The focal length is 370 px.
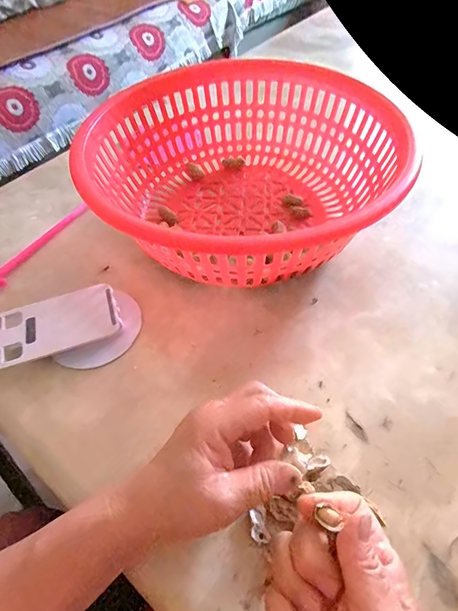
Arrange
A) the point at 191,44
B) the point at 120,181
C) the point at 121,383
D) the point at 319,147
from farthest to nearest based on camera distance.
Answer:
1. the point at 191,44
2. the point at 319,147
3. the point at 120,181
4. the point at 121,383

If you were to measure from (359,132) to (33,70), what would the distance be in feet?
3.298

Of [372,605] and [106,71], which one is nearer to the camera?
[372,605]

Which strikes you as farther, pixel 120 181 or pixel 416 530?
pixel 120 181

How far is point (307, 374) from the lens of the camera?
34.0cm

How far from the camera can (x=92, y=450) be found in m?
0.303

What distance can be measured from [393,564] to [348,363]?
169mm

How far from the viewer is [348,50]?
0.819 m

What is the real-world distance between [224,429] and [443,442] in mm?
193

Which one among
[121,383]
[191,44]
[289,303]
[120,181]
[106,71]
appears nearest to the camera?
[121,383]

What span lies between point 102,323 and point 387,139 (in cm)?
35.4

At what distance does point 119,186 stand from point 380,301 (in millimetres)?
324

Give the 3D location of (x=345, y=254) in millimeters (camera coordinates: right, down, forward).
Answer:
(132, -58, 420)

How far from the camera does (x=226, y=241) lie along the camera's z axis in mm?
290

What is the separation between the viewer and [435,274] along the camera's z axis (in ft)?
1.320

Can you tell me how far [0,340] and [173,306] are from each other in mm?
166

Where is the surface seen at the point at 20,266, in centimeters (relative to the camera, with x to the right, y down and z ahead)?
(-24.4, -4.6, 43.4)

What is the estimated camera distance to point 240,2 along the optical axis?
1.336 meters

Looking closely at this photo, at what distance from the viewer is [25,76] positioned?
3.277 ft

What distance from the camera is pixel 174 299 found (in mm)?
403

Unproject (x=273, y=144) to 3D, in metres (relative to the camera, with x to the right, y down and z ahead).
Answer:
(0.063, -0.228, 0.524)

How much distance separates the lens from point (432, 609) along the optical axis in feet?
0.777

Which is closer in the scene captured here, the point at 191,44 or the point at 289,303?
the point at 289,303
